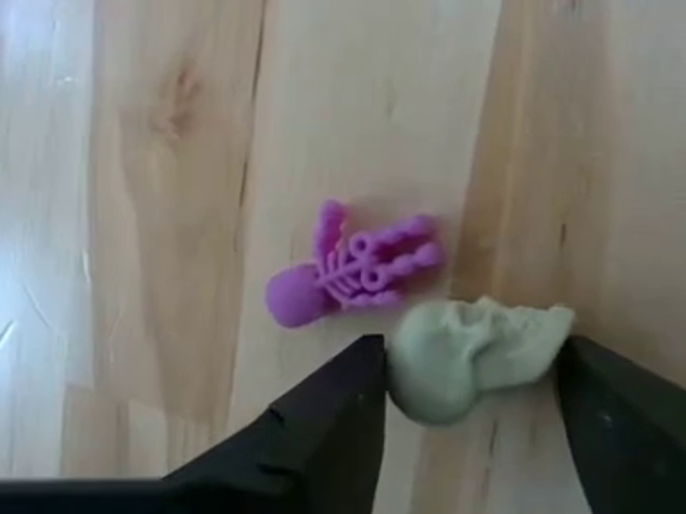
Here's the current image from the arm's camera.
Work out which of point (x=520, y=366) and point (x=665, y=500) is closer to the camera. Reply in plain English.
Should be point (x=665, y=500).
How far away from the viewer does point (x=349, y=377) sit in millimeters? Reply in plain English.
Roughly 86 mm.
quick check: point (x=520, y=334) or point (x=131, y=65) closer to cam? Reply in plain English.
Point (x=520, y=334) is closer to the camera.
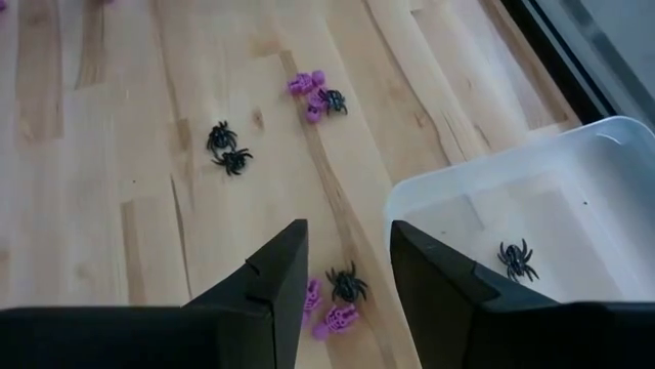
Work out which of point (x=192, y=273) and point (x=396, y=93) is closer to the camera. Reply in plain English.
Should be point (x=192, y=273).
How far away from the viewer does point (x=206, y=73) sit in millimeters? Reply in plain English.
Roughly 316 mm.
